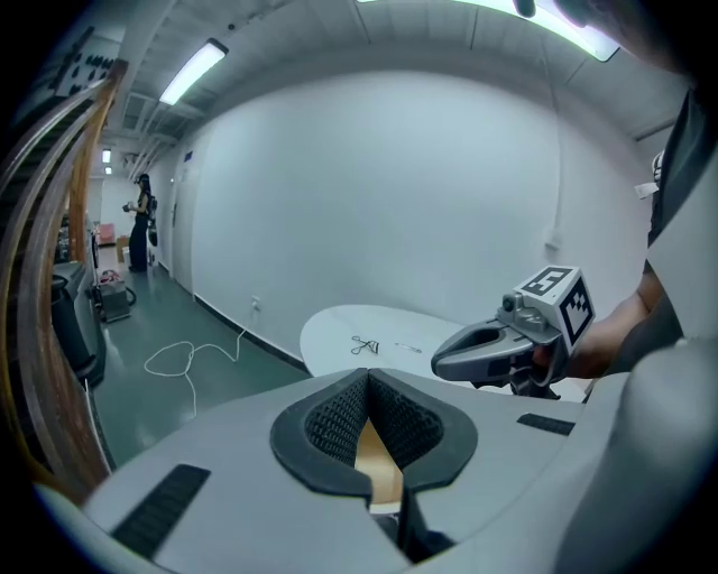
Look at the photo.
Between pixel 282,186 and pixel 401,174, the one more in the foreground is pixel 401,174.
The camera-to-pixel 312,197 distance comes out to 0.91m.
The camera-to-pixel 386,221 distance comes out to 0.82m.
